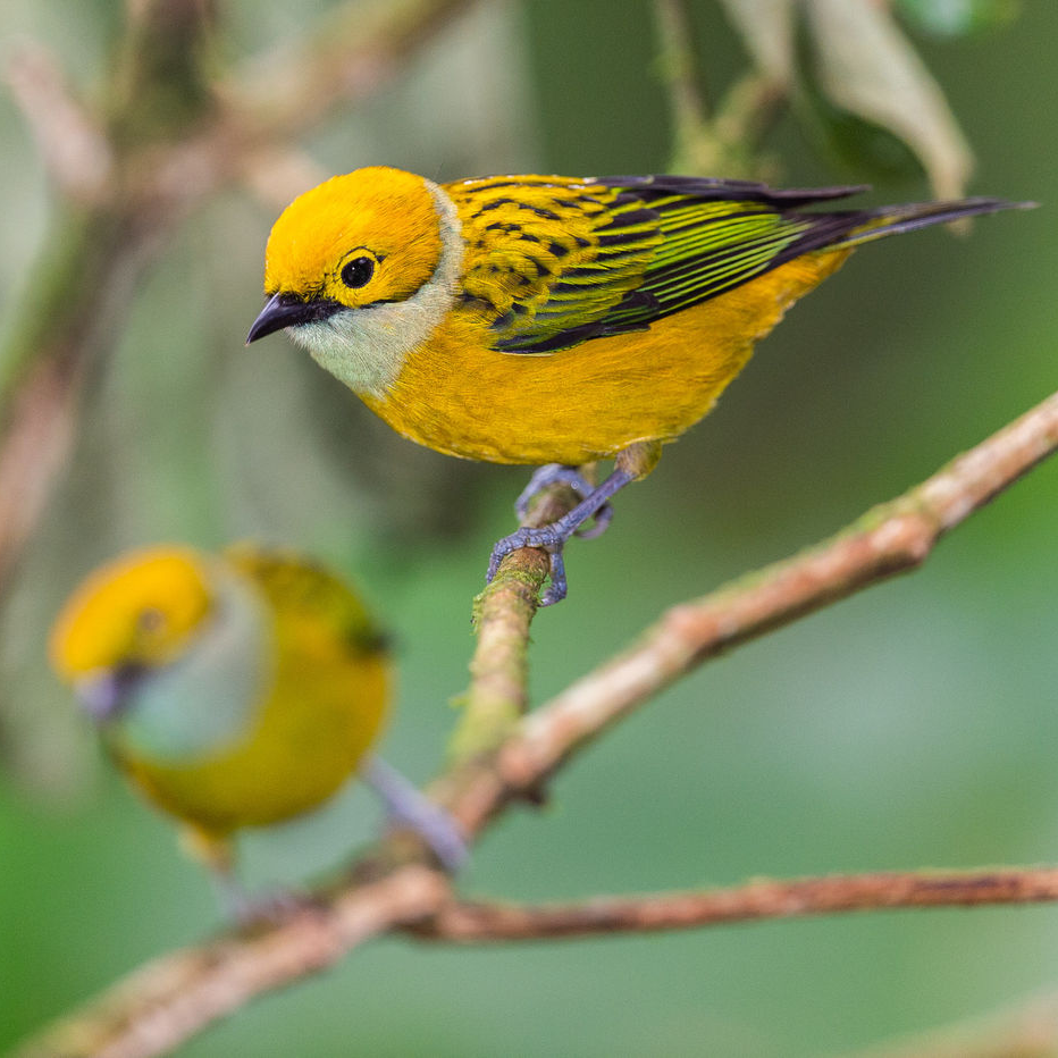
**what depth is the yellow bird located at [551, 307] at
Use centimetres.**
31.7

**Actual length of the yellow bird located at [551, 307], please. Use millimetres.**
122

